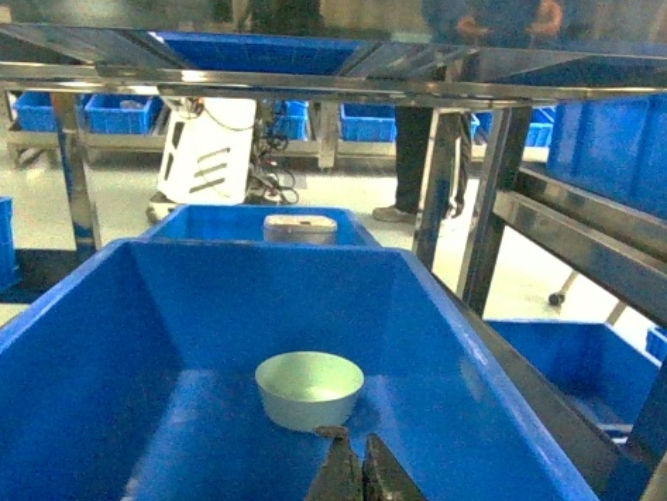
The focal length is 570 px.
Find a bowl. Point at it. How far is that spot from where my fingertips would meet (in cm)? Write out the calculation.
Where the fingertips would meet: pixel (351, 448), depth ≈ 10.1 cm
Bowl: pixel (309, 387), depth ≈ 66.7 cm
Ahead = object depth - fingertip depth = 66.7 - 10.1 = 56.6 cm
Right of the fingertips ≈ 0.0 cm
Down from the fingertips ≈ 5.6 cm
Total distance = sqrt(ahead^2 + right^2 + down^2) = sqrt(56.6^2 + 0.0^2 + 5.6^2) = 56.9 cm
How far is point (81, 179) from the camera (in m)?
1.001
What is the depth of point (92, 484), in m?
0.509
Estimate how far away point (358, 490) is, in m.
0.082
